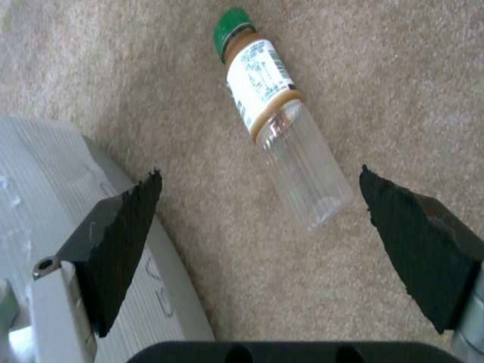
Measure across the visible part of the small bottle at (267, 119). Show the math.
Actual span: about 5.1 cm
Edge pixels: (248, 130), (302, 102)
Span in the image = sqrt((302 - 248)^2 + (130 - 102)^2) = 61 px
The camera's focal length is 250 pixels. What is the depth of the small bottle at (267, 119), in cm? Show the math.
Depth = focal length * actual span / span in the image = 250 * 5.1 / 61 = 20.9 cm
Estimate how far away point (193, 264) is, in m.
0.297
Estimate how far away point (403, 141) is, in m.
0.214
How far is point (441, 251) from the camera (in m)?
0.079
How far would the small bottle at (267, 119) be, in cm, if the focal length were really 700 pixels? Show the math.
Depth = focal length * actual span / span in the image = 700 * 5.1 / 61 = 58.5 cm
